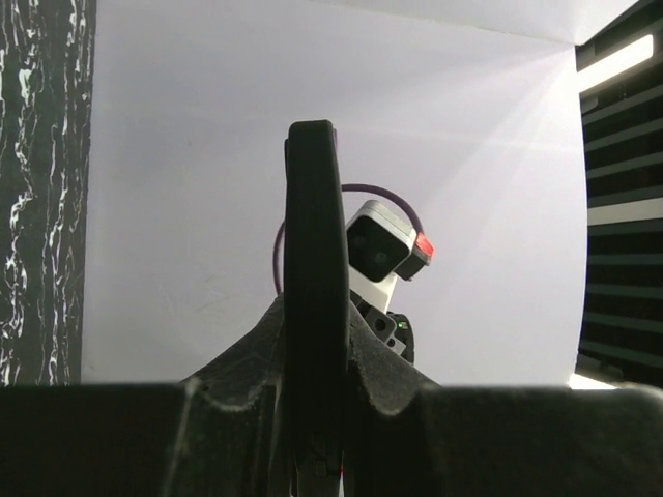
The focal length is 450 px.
Prompt: Which one is closer to the lens, point [301, 311] or point [209, 348], in this image? Return JSON.
Response: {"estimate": "point [301, 311]"}

Prompt: Seen from the camera, which is farther off, point [470, 312] or point [56, 328]? Return JSON.
Response: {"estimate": "point [470, 312]"}

Prompt: distance from camera to point [522, 153] in inches? Return JSON.
Response: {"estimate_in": 35.5}

Prompt: which one closer to camera, point [643, 307] or point [471, 347]? Return JSON.
Response: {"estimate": "point [471, 347]"}

Prompt: how far apart point [301, 311] and point [56, 328]
Answer in inches. Return JSON.
Response: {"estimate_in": 25.4}

Prompt: If I drew a straight line from point [643, 307] to point [522, 153], how long would it be in inches? Return JSON.
Response: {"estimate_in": 70.9}

